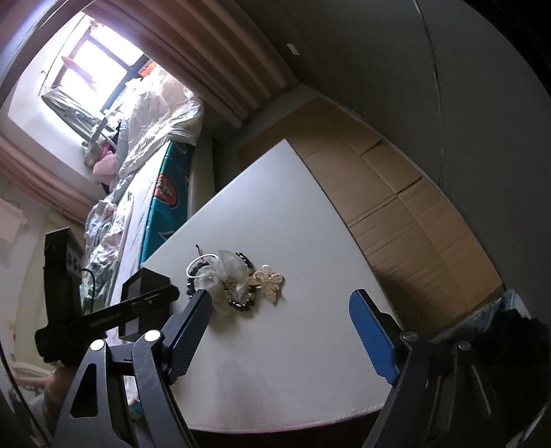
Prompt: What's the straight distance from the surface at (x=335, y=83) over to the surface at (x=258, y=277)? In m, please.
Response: About 1.017 m

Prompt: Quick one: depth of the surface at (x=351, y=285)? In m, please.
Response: About 0.172 m

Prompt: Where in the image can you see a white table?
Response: (x=275, y=206)

